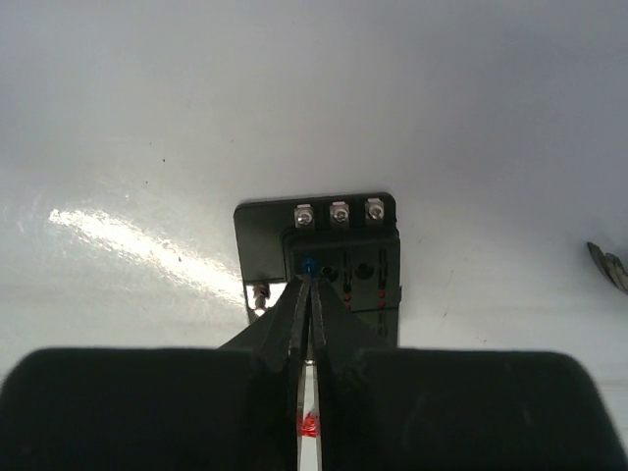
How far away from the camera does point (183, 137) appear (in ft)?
0.510

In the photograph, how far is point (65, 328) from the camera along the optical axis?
0.182 metres

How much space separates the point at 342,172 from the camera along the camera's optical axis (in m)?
0.165

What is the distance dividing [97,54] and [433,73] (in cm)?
12.9

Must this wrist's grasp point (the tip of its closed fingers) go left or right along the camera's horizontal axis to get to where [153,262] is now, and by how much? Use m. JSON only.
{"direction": "left", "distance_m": 0.068}

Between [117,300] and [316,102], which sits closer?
[316,102]

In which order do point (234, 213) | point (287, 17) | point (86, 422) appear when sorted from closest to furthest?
point (86, 422), point (287, 17), point (234, 213)

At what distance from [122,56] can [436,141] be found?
12.8 centimetres

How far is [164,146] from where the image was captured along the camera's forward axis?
0.512 feet

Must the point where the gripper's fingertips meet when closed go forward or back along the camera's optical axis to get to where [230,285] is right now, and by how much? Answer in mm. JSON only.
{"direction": "forward", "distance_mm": 31}

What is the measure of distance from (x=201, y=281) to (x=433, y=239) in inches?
4.30

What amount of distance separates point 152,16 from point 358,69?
79mm

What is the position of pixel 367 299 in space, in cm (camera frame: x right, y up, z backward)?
(2.2, -2.7, -16.6)

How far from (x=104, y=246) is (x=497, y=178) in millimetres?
177

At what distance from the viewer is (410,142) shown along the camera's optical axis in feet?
0.533

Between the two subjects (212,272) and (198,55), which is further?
(212,272)

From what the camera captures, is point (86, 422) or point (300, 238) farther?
point (300, 238)

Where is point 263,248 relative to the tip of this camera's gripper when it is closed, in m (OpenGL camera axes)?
(-0.018, 0.013, -0.021)

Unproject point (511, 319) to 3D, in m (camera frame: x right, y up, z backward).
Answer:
(0.101, -0.042, -0.199)

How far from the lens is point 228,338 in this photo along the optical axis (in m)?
0.190

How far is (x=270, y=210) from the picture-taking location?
16.4 cm

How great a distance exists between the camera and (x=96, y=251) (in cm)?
17.0

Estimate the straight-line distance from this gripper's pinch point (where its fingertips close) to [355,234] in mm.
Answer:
31

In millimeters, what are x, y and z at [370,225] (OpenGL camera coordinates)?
(23, 5, -167)

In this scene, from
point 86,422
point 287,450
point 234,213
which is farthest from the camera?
point 234,213

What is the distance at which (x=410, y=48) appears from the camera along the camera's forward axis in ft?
0.491

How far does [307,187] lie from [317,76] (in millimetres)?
45
